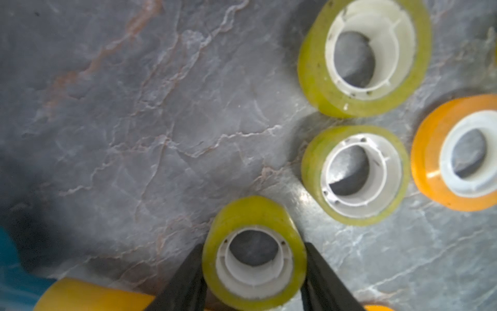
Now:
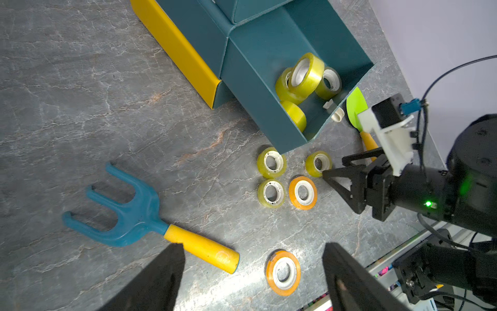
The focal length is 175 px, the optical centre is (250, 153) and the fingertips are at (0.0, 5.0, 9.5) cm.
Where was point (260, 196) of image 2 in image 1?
[312, 187]
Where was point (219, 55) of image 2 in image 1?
out of view
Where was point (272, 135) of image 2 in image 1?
out of view
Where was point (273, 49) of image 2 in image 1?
out of view
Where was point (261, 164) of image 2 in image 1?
[314, 69]
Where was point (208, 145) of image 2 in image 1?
[119, 29]
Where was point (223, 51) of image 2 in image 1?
out of view
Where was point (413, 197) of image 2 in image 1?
out of view
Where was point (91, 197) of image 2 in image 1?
out of view
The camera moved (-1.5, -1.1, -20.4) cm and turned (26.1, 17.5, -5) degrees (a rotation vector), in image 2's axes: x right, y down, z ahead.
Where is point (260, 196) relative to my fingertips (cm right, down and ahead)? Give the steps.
Same point in image 1: (312, 187)
Lens distortion: small
Corrected for the turn = (312, 187) rotated by (-26.1, -17.5, 5) degrees = (255, 284)
Shift in y = 284 - 196 = 88 px
Pixels from centre = 284 - 153 = 131 px
Depth = (focal length * move down - pixels from centre * move ahead) / shift = (175 * (-1.1) - 131 * (-20.4)) / 88 = (-192.5 - (-2672.4)) / 88 = 2479.9 / 88 = 28.2 cm
Right of the camera: about 1.7 cm
Down from the camera: about 6.6 cm
Offset = (right, down, depth) - fingertips = (1.7, 6.6, 28.2) - (0.0, 5.0, 9.5) = (1.7, 1.6, 18.7) cm
Would closing now pinch that exact spot? no
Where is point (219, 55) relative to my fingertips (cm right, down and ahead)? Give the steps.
Same point in image 1: out of view, so can't triangulate
Estimated depth: about 19.1 cm
Right of the camera: about -3.4 cm
Down from the camera: about -10.0 cm
Offset = (right, down, depth) - fingertips = (-3.4, -10.0, 19.1) - (0.0, 5.0, 9.5) = (-3.4, -15.0, 9.6) cm
Would closing now pinch that exact spot? no
